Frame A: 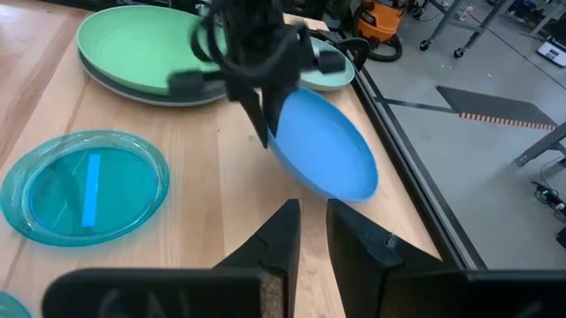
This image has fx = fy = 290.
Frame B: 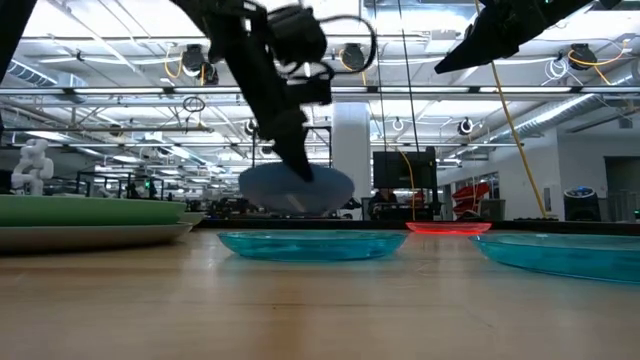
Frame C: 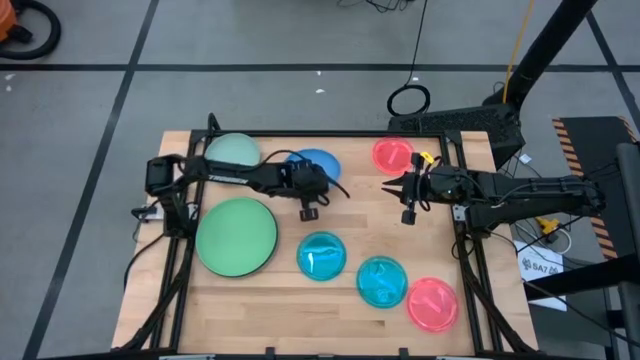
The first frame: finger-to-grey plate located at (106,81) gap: 412 mm
